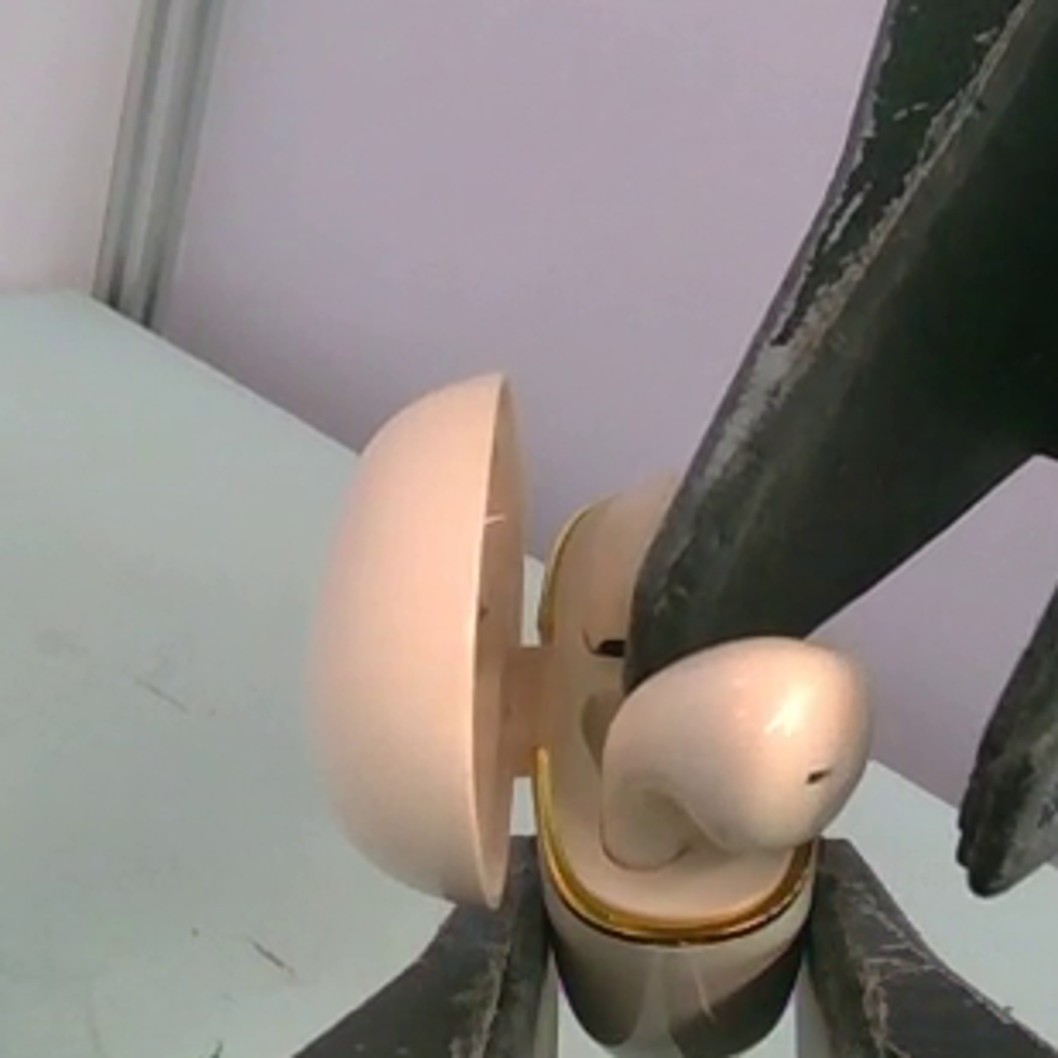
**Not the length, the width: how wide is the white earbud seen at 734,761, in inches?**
It's about 0.7 inches across.

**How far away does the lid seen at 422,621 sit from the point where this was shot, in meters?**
0.107 meters, roughly.

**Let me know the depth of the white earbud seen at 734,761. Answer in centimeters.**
The depth is 9.7 centimeters.

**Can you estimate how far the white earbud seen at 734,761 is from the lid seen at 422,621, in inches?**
The distance is about 1.0 inches.

